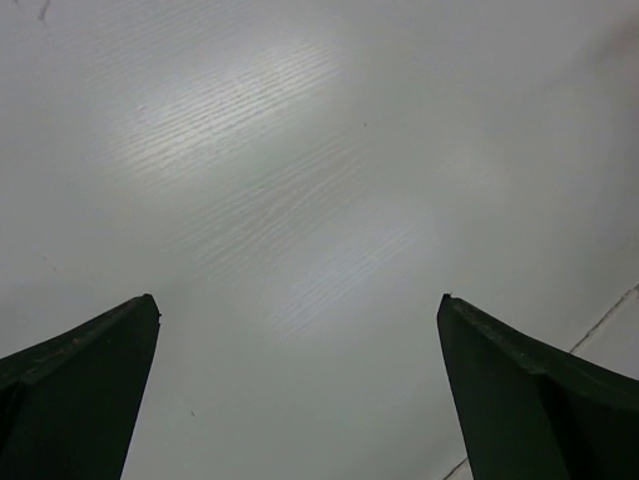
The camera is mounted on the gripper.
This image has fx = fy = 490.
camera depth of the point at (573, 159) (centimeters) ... 49
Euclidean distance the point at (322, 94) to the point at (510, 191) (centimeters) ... 21
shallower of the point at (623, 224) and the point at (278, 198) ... point at (278, 198)
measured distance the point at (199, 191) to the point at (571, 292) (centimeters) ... 40
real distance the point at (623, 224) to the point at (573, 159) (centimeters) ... 11
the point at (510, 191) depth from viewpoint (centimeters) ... 45
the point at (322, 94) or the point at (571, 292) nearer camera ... point at (322, 94)
